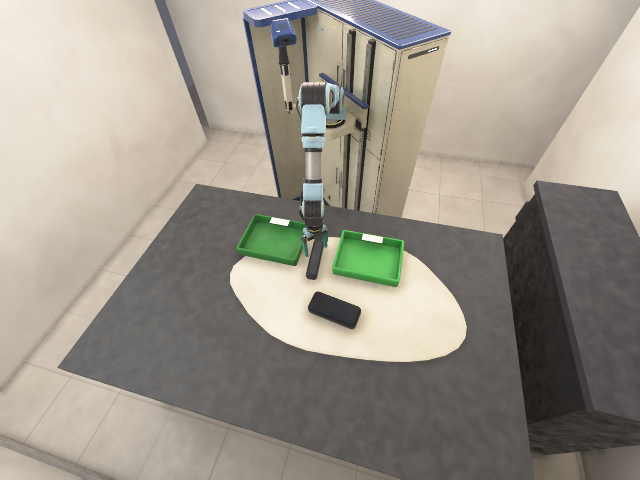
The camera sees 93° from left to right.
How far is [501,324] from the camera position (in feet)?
3.762

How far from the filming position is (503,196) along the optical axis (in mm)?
2645

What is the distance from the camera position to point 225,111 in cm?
325.1

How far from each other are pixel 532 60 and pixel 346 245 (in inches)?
83.60

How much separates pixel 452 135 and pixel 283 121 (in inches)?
67.57

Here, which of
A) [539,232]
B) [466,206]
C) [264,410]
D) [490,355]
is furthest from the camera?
[466,206]

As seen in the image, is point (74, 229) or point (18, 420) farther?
point (74, 229)

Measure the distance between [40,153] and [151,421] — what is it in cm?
166.5

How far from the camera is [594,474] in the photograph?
1417mm

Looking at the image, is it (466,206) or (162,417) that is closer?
(162,417)

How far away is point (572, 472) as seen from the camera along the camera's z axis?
4.848 ft

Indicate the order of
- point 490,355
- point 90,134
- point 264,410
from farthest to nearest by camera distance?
1. point 90,134
2. point 490,355
3. point 264,410

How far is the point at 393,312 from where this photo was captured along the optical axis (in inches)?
46.70

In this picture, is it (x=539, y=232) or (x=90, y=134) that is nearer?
(x=539, y=232)

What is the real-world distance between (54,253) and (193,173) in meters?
1.353

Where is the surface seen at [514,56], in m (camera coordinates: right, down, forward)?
(1.426, -1.346, 2.226)

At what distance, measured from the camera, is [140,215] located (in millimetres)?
2590

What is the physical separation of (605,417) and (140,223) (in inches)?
118.58

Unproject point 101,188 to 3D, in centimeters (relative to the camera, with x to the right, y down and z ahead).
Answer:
(-157.7, -37.2, 219.1)

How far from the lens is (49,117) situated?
178.4 centimetres

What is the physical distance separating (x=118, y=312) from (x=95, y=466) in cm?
98.6

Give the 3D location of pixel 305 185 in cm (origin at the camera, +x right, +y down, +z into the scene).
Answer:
(-4.9, -18.3, 101.7)

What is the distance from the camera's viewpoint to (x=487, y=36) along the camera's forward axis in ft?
7.142
